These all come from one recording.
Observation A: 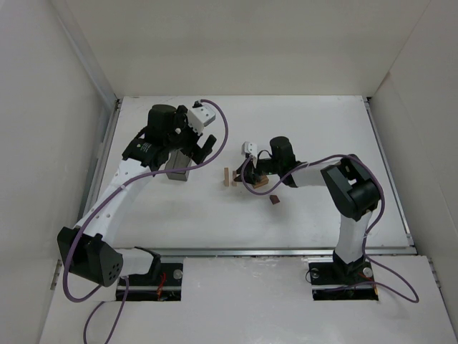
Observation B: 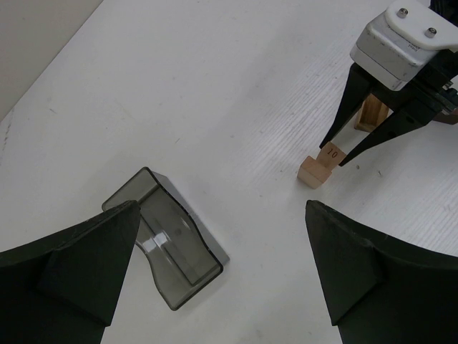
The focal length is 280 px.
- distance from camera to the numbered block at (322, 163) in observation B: 12 inches.
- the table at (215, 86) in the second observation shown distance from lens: 16 inches.
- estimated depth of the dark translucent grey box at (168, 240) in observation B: 16 inches.
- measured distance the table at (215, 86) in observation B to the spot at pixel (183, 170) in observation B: 5 inches.
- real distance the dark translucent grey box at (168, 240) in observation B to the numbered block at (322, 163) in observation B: 9 inches.
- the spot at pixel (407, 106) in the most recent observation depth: 9 inches.
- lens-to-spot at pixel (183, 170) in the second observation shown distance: 16 inches.
